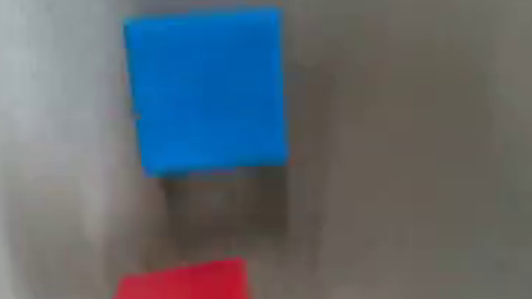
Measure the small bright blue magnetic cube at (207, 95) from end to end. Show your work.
True size ≈ 3.4 cm
Edges: (201, 14), (213, 168)
Size in pixels = √((213 − 201)² + (168 − 14)²) = 154 px
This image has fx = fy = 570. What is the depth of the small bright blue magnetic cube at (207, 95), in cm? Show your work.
Depth = focal length × true size / size in pixels = 570 × 3.4 / 154 = 12.6 cm
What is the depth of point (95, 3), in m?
0.151
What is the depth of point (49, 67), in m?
0.155
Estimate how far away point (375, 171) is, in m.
0.173
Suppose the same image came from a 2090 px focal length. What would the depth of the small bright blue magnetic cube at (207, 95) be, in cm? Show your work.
Depth = focal length × true size / size in pixels = 2090 × 3.4 / 154 = 46.1 cm
